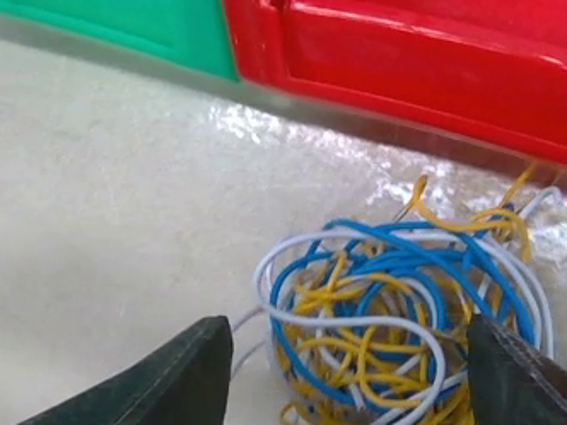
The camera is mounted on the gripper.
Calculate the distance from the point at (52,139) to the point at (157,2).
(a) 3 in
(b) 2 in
(a)
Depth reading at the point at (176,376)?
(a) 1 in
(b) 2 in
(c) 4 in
(c)
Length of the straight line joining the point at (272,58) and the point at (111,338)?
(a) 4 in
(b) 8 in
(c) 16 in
(a)
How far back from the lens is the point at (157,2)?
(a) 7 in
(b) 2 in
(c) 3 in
(a)
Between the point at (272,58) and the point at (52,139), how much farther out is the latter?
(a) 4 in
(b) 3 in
(b)
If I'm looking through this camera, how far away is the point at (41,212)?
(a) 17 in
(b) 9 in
(b)
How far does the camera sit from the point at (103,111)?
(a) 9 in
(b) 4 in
(a)
